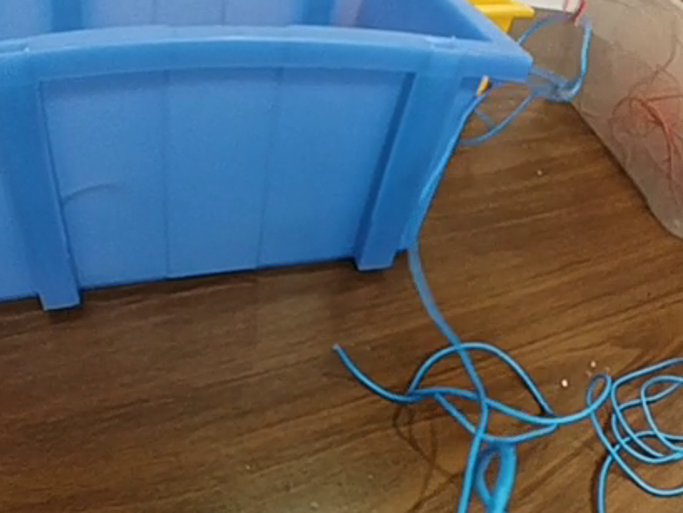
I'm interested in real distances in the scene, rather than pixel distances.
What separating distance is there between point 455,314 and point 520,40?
0.386 meters

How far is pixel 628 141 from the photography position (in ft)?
1.189

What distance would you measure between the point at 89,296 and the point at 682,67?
1.163 feet

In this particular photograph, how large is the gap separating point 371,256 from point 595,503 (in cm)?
14.1

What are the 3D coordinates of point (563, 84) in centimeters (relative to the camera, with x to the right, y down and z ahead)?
(18.2, -14.7, 43.1)

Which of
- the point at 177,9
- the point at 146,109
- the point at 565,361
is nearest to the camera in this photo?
the point at 146,109

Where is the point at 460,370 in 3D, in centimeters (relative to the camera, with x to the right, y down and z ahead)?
(4.9, 4.7, 22.5)

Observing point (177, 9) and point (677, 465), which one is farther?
point (177, 9)

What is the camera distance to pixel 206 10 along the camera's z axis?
0.276 meters

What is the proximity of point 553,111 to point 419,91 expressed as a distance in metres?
0.276

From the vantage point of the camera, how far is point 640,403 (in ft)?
0.738

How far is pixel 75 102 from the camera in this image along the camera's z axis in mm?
155

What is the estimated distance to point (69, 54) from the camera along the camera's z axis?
138 mm

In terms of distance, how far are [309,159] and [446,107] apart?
0.174ft

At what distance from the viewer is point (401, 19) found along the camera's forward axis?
25.3cm

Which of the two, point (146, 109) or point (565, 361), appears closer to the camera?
point (146, 109)

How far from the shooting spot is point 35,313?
20.7cm

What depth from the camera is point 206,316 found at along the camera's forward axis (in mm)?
222

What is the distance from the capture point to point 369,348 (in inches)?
8.85

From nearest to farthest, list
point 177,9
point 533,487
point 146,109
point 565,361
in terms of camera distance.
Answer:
point 146,109
point 533,487
point 565,361
point 177,9

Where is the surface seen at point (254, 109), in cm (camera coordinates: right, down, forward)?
(-2.9, -4.8, 18.0)

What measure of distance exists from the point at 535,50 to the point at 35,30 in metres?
0.443
